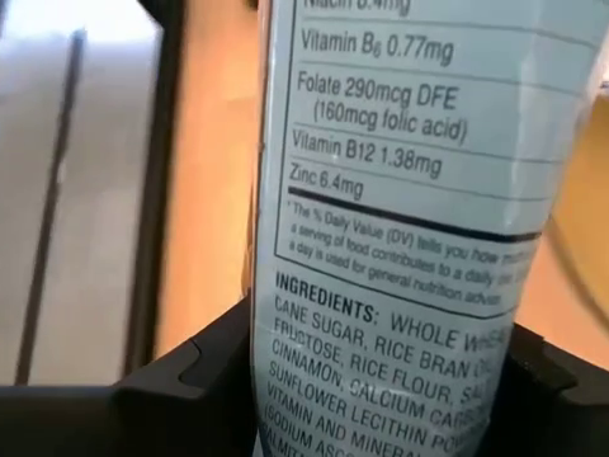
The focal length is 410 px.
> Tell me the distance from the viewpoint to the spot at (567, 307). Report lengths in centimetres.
26.8
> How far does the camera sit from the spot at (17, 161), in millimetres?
1897
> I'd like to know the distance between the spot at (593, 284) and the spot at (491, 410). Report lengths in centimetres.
25.2
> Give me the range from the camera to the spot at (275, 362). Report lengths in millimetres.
66
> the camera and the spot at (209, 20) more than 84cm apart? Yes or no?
No
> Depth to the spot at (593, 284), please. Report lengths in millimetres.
267
